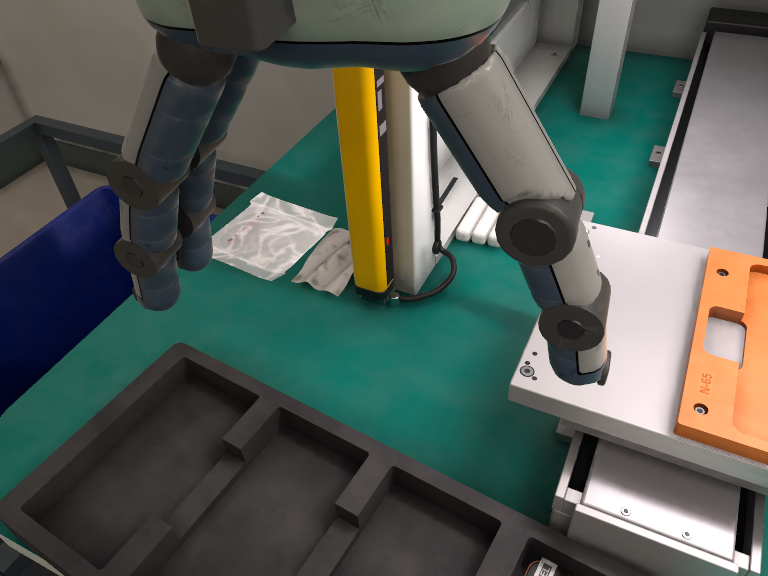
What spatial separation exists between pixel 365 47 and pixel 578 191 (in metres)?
0.070

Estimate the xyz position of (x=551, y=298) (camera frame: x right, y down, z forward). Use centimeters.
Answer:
(4.6, 0.3, 17.5)

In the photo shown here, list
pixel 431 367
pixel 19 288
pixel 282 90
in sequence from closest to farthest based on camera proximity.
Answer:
pixel 431 367 < pixel 19 288 < pixel 282 90

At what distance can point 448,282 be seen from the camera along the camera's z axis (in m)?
0.642

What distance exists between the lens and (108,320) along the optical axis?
0.650 metres

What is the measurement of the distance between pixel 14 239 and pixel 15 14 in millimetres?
699

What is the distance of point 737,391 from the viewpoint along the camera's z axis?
1.309 feet

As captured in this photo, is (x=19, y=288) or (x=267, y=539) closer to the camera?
(x=267, y=539)

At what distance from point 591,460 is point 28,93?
7.812 ft

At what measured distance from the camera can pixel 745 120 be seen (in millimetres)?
739

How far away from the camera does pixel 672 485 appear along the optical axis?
0.412m

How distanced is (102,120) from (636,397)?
7.026ft

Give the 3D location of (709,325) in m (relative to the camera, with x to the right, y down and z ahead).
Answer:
(0.227, 0.026, 0.445)

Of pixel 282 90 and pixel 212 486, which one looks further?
pixel 282 90

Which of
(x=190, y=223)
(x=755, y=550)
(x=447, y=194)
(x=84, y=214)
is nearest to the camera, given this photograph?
(x=190, y=223)

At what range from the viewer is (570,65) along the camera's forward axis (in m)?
1.028

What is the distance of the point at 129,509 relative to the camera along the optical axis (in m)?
0.487

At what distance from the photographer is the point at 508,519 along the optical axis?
17.24 inches

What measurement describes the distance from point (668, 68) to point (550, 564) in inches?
33.39

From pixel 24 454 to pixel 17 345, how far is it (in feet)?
3.058

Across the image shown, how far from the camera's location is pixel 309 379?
581 mm

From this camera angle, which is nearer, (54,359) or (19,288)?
(19,288)

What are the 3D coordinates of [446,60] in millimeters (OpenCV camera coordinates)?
(13, -48, 136)
